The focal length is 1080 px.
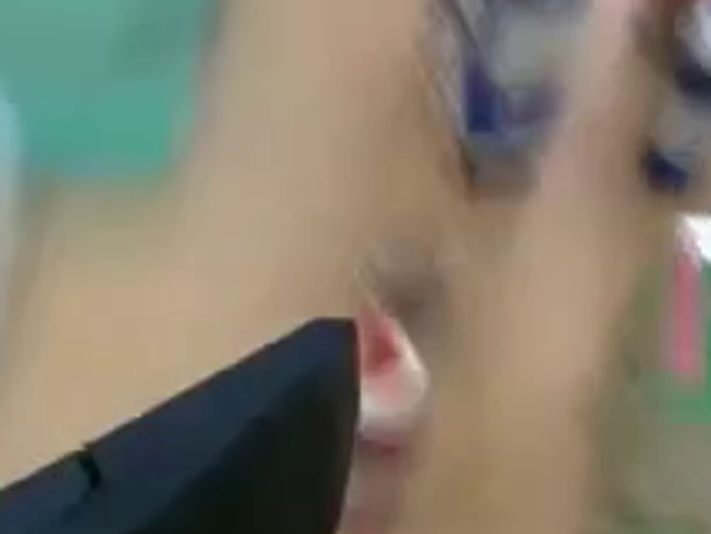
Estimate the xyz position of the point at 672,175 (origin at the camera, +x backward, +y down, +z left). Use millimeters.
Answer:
(-502, -44, -153)

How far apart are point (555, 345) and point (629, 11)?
0.228 metres

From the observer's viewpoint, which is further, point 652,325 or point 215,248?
point 215,248

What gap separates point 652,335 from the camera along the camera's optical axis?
338 mm

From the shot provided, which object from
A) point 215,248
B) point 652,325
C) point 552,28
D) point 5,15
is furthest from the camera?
point 5,15

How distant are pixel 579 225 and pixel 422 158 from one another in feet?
0.266

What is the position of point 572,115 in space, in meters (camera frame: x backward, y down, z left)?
(-0.537, -0.077, -0.111)

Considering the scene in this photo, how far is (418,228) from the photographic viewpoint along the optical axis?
0.491 metres

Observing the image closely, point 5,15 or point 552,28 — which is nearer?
point 552,28

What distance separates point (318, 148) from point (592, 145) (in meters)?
0.135

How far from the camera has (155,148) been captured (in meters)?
0.499

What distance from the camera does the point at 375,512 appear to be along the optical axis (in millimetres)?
396

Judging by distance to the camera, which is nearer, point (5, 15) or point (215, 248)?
point (215, 248)

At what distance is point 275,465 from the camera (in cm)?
8.7

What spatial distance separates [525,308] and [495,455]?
7.1cm

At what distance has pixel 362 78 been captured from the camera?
0.543m

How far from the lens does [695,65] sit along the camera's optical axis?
0.452m

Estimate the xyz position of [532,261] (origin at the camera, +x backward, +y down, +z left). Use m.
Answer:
(-0.485, -0.002, -0.081)

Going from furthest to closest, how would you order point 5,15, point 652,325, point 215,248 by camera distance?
point 5,15 > point 215,248 > point 652,325

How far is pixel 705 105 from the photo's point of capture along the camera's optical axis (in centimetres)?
46.3

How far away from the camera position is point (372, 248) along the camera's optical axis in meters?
0.484

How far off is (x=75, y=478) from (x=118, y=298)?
0.394 m

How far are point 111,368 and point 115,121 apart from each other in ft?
0.394
